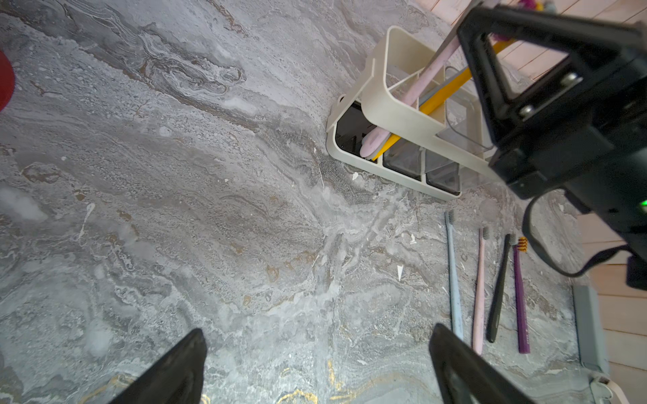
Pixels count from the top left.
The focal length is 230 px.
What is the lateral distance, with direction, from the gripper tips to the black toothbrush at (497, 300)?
Right 28.0 cm.

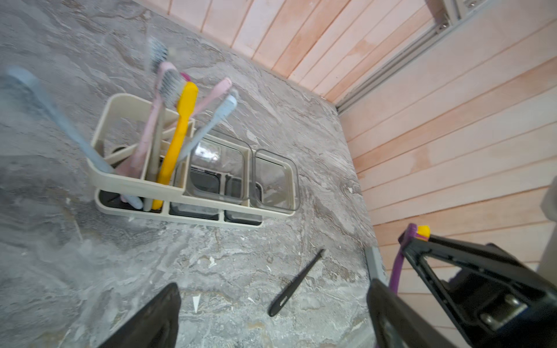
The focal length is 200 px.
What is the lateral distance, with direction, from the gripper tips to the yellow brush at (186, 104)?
Left 6.0 cm.

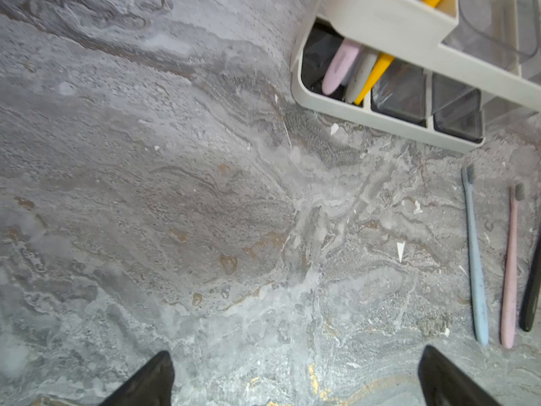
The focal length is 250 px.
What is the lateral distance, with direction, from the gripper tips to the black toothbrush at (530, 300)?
Right 27.5 cm.

